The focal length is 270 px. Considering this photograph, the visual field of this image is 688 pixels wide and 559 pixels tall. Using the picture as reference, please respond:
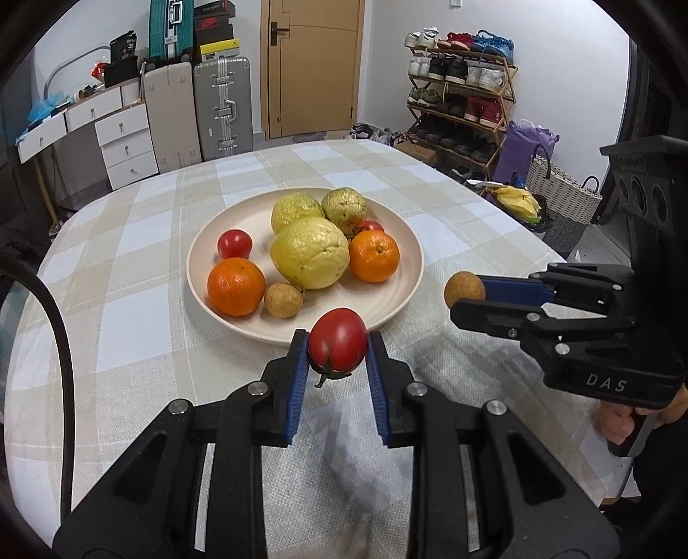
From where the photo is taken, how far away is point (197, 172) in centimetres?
47.0

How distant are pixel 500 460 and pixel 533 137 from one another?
5.572 ft

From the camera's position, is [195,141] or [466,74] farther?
[195,141]

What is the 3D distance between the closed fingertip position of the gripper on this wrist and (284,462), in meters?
0.096

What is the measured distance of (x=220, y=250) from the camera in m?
0.249

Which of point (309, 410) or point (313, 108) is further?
point (313, 108)

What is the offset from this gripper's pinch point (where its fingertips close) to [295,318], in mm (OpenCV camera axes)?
(-35, 6, 89)

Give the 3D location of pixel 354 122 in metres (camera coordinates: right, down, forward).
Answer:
(0.199, -1.717, 2.740)

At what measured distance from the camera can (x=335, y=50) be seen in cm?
201.3

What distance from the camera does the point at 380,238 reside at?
0.233m

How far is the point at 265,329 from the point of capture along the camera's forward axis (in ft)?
0.677

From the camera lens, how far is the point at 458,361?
0.194 metres

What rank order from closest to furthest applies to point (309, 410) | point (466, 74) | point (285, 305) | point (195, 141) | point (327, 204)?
point (309, 410), point (285, 305), point (327, 204), point (466, 74), point (195, 141)

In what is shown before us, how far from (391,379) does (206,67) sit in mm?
2077

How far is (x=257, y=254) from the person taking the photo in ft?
0.906

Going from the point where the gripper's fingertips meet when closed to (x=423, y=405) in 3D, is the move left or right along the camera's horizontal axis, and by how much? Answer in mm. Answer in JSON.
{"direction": "right", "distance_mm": 25}

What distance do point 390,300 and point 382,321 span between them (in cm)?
5.1

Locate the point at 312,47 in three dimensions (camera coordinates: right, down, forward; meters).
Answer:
(-0.246, -2.185, 1.900)

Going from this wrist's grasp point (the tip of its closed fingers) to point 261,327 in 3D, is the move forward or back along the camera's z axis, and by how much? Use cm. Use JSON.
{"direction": "forward", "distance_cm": 7.7}

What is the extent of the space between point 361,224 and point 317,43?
107.57 inches

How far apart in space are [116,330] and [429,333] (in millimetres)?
301

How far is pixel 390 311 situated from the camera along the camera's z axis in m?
0.211

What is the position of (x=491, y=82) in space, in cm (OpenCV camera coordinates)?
(95.5, -116.2, 111.1)

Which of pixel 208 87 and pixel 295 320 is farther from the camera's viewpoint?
pixel 208 87

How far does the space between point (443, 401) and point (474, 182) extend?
103.0 centimetres

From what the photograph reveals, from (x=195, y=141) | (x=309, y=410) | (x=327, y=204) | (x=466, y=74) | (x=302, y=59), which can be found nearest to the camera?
(x=309, y=410)

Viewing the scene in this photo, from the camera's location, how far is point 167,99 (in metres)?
1.255
